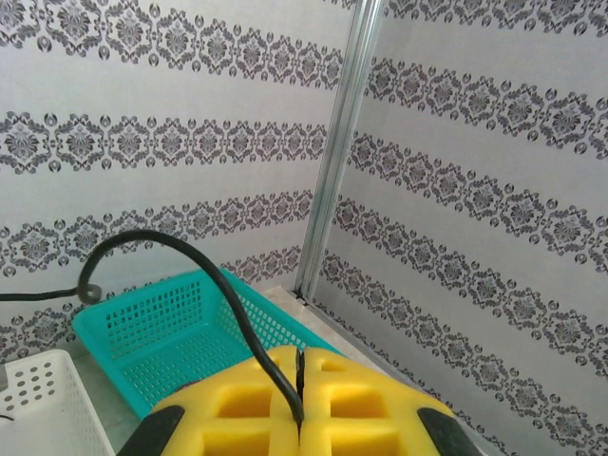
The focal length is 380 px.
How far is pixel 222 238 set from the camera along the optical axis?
2.232 ft

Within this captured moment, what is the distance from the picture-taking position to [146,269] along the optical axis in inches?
23.55

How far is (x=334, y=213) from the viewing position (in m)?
0.804

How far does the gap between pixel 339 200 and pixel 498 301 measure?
0.352 m

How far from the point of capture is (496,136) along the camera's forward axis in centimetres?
54.9

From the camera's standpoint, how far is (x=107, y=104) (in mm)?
458

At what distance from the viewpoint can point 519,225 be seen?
548 millimetres

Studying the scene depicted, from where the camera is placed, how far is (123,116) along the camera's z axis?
1.562 ft

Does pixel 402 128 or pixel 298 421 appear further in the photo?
pixel 402 128

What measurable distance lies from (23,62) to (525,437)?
0.849 m

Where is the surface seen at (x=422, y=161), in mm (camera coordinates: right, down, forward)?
(214, -120, 641)

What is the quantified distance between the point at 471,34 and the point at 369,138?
9.18 inches

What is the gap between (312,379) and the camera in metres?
0.074

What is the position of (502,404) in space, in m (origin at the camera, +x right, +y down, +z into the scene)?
(0.337, 0.285, 0.609)

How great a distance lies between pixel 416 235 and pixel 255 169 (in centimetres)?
31.2

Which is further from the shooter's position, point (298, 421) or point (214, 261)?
point (214, 261)

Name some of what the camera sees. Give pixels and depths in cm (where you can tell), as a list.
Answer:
- white basket [38, 408]: 48.1 cm
- black cable [242, 318]

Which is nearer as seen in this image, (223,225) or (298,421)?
(298,421)
